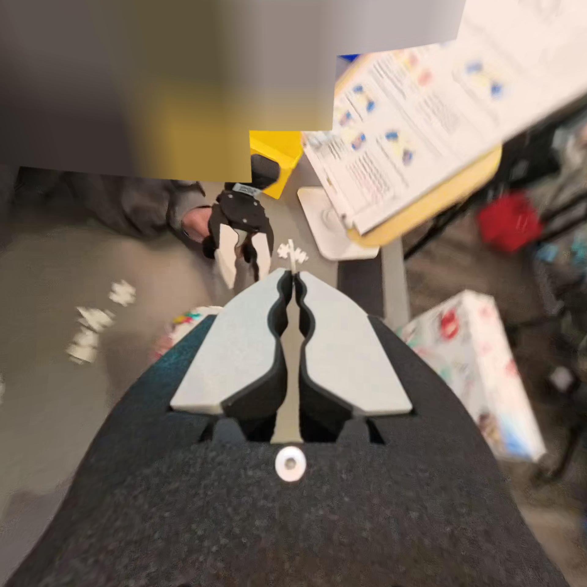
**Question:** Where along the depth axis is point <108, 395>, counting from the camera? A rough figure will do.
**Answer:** 33 cm

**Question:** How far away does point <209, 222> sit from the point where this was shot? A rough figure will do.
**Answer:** 34 cm

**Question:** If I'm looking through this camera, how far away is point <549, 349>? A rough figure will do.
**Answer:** 171 cm

